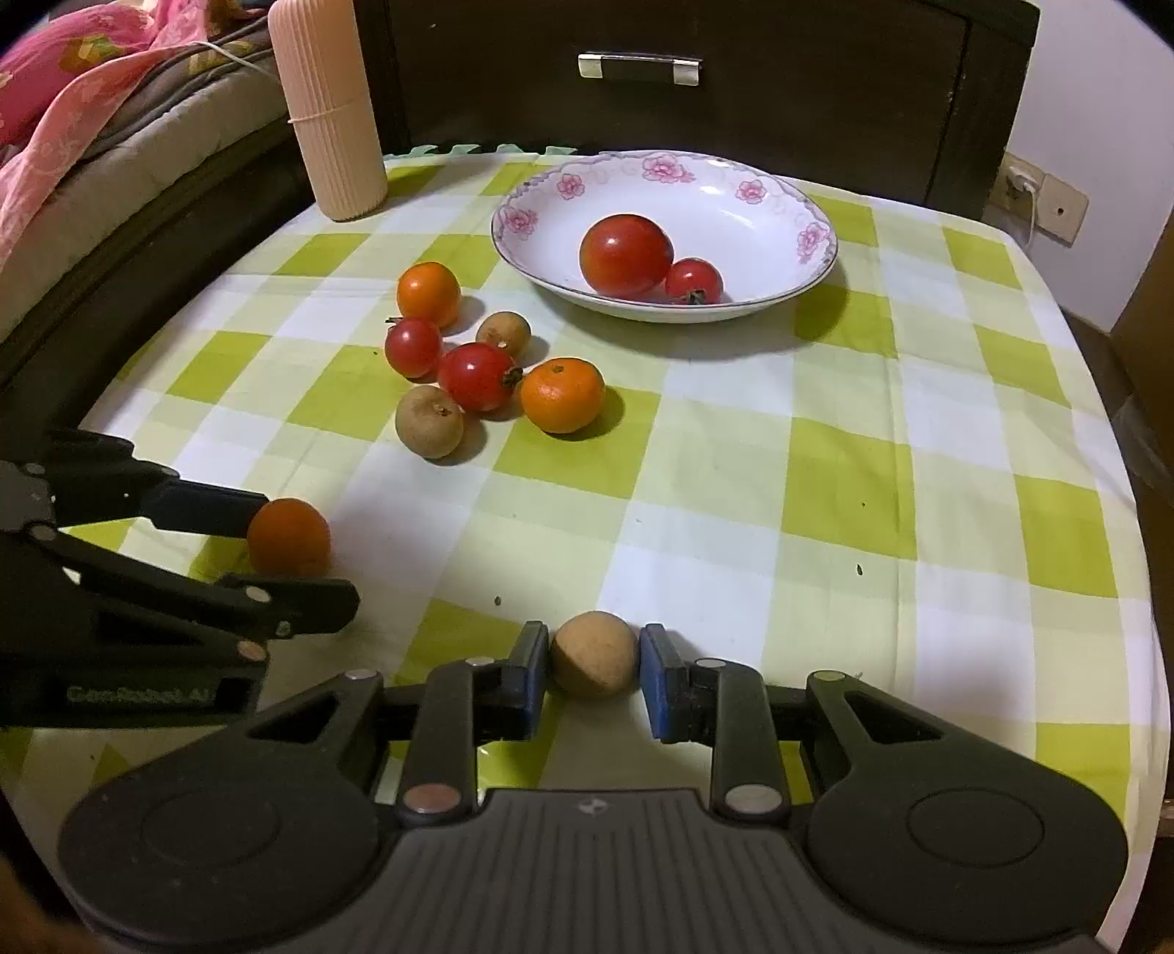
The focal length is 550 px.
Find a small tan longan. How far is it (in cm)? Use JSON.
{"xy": [593, 652], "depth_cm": 13.2}
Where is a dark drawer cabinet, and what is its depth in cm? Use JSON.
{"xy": [638, 66], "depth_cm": 29.0}
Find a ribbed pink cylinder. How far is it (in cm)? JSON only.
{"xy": [326, 110], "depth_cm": 25.5}
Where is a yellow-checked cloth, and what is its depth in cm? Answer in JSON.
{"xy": [807, 478], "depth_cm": 20.0}
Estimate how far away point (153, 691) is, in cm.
7.6
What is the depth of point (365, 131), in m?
0.287
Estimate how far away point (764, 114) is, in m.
0.303
